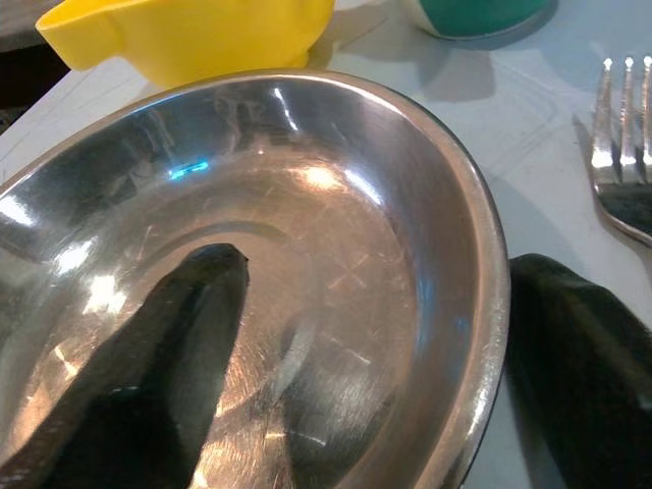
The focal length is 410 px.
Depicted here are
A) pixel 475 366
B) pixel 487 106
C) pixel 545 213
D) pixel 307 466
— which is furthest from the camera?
pixel 487 106

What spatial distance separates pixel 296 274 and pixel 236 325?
3.2cm

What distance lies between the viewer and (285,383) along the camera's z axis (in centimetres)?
10.9

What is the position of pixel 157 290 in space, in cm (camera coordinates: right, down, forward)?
(-3.0, 0.9, 7.4)

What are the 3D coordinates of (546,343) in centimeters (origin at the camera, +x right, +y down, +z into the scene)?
(4.2, 2.0, 7.9)

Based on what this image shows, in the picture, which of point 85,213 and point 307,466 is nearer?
point 307,466

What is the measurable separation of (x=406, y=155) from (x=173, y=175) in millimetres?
103

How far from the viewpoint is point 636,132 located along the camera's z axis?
119mm

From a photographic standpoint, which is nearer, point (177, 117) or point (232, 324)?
point (232, 324)

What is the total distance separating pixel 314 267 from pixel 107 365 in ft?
0.253

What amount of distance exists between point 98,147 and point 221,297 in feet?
0.375

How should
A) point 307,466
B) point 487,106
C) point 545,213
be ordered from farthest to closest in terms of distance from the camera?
point 487,106 → point 545,213 → point 307,466

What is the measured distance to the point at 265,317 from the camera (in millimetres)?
125

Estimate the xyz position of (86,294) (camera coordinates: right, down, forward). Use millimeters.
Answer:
(-91, 21, 156)

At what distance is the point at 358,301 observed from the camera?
118 millimetres

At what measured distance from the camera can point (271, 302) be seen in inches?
5.04

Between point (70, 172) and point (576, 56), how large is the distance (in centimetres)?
20.0

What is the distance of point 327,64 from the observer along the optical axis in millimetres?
204

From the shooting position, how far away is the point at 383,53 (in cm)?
19.8

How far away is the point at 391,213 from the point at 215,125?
80 millimetres

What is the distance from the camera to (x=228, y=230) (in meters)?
0.157

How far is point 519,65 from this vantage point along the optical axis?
0.535ft

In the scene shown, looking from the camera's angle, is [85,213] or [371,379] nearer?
[371,379]
